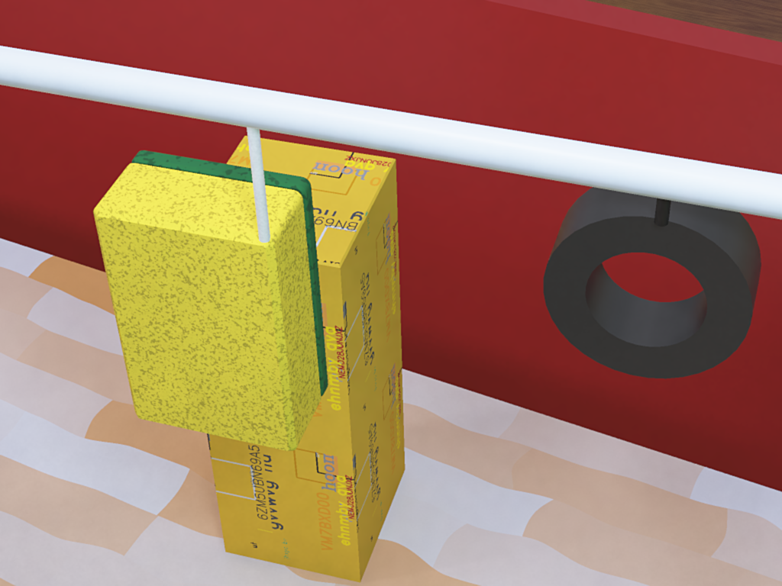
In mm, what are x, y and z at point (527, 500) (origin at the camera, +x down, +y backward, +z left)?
(101, -709, -66)

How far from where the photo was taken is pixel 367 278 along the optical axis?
0.592 metres

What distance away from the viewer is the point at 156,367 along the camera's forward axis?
46.1cm

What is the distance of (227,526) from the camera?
67.5cm

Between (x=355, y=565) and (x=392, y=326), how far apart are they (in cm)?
11.2

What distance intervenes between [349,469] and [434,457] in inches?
4.56

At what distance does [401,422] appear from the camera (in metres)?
0.698

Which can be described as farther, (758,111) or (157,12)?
(157,12)

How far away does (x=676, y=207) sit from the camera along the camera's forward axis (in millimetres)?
369

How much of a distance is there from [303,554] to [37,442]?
16.6 centimetres

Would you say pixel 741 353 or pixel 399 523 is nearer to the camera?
pixel 399 523

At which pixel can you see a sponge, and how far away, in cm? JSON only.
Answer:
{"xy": [215, 297], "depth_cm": 43.2}

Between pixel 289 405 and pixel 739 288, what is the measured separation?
15.1 centimetres

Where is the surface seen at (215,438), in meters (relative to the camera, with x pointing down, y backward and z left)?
(0.063, -0.637, 0.076)

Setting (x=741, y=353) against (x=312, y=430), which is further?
(x=741, y=353)

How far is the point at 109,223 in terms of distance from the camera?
1.399 ft

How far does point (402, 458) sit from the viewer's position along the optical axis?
28.11 inches

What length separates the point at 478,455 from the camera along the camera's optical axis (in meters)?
0.733
